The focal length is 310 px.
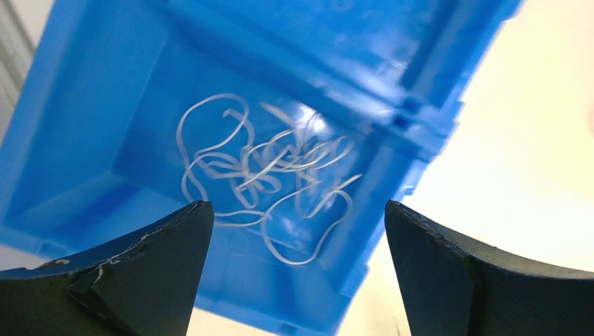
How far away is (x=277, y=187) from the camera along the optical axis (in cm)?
27.2

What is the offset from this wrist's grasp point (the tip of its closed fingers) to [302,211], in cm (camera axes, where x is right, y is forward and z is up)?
(0.2, 13.2, -1.9)

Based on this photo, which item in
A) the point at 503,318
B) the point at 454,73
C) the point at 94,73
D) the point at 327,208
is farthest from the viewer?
the point at 327,208

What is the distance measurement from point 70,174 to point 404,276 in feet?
0.647

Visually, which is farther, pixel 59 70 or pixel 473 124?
pixel 473 124

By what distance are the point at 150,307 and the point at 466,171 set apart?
0.981 feet

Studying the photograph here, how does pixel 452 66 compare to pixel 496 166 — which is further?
pixel 496 166

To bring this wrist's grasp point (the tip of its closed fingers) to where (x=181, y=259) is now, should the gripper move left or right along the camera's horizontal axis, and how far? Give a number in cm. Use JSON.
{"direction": "left", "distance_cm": 4.2}

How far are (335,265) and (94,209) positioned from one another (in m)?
0.185

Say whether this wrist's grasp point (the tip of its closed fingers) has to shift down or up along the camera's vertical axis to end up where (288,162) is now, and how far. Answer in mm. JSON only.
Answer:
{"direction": "up", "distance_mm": 25}

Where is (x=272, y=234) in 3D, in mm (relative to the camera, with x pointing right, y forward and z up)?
(-26, 280, -59)

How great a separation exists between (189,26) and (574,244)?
0.439 metres

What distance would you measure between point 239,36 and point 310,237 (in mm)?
197

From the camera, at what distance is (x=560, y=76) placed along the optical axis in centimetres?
29.2

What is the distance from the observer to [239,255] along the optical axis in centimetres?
22.7

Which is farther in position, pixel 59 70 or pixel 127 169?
pixel 127 169

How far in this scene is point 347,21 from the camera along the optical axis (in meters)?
0.251

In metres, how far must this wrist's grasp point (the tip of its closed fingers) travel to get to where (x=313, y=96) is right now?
0.078

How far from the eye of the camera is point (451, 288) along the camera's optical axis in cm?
8.4

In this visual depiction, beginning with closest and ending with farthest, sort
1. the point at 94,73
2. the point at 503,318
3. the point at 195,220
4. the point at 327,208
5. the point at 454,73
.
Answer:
the point at 503,318 → the point at 195,220 → the point at 94,73 → the point at 454,73 → the point at 327,208

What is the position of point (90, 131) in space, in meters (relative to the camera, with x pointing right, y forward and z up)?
(-0.131, 0.186, 0.024)

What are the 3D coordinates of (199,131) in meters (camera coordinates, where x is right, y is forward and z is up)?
(-0.085, 0.254, 0.033)

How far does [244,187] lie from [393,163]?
0.129 meters

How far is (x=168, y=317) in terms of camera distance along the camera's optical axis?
101 millimetres

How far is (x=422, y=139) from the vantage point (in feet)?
0.553

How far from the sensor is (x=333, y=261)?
270 millimetres

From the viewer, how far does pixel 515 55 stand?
28.1 centimetres
